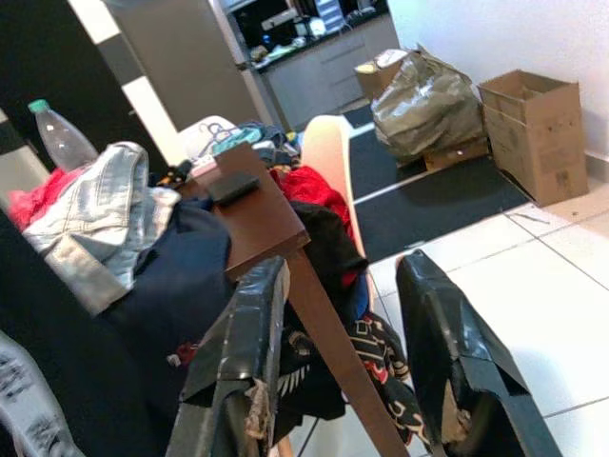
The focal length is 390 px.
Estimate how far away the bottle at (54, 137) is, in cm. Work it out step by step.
Physical size ≈ 7.4 cm
Edge pixels: (44, 146), (72, 123)
Size in pixels = √((72 − 44)² + (146 − 123)²) = 36 px
Depth = focal length × physical size ÷ size in pixels = 390 × 7.4 ÷ 36 = 80.2 cm
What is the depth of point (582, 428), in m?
0.730
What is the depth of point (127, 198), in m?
0.502
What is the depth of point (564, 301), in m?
0.959
